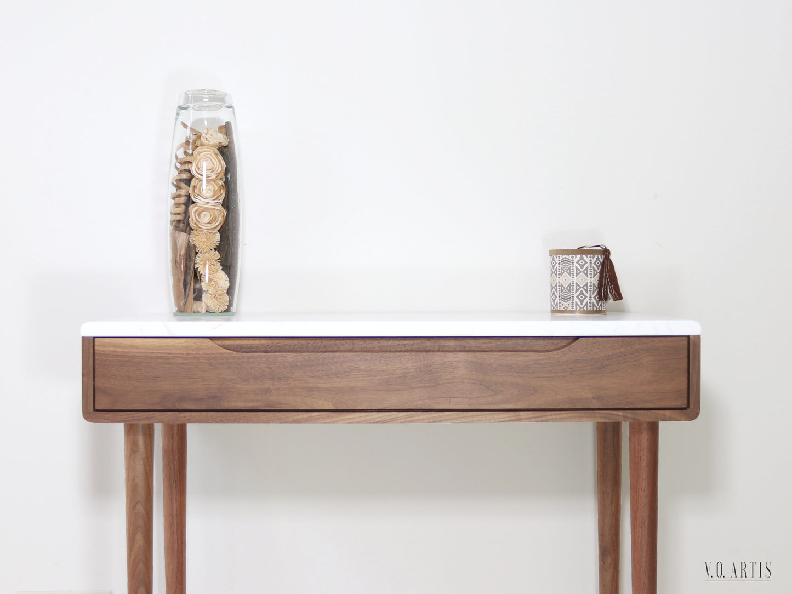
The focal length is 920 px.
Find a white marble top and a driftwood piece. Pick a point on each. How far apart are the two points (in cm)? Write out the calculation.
White marble top: at (380, 326), depth ≈ 121.7 cm
Driftwood piece: at (231, 215), depth ≈ 138.1 cm
Gap in the image plane ≈ 27.9 cm
Depth gap = 138.1 - 121.7 = 16.4 cm
Straight-line distance = sqrt(gap in the image plane^2 + depth gap^2) = sqrt(27.9^2 + 16.4^2) = 32.4 cm
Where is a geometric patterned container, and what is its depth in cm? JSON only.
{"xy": [576, 281], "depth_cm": 138.8}
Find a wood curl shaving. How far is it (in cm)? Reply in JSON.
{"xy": [183, 176], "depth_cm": 136.2}
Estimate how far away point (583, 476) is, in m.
1.589
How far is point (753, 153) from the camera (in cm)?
158.2
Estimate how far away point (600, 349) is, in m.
1.220
